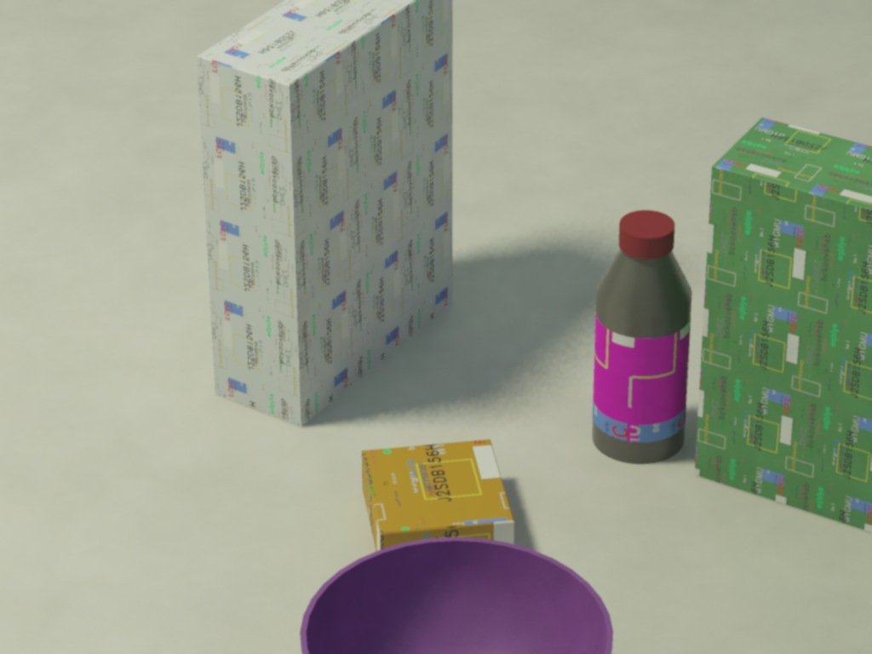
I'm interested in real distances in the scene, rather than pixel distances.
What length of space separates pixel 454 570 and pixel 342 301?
23.9 centimetres

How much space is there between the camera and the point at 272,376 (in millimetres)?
1626

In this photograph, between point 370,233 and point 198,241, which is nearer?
point 370,233

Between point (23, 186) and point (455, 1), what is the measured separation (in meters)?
0.39

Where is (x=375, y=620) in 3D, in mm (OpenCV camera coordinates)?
(-30, 146, 1434)

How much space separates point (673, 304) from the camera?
155.1cm

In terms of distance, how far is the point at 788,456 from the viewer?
61.03 inches

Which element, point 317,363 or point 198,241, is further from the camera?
point 198,241

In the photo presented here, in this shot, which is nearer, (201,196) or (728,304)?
(728,304)

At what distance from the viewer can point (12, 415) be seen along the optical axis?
1.64m

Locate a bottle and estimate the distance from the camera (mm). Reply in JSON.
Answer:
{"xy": [641, 345], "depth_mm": 1558}

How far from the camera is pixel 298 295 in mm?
1586

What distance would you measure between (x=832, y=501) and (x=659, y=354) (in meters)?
0.12

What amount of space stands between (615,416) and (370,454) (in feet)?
0.45

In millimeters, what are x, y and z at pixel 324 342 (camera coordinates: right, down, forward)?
(-63, 9, 1626)

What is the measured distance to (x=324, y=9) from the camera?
158.7 cm

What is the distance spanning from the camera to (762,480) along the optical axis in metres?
1.57

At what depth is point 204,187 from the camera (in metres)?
1.58
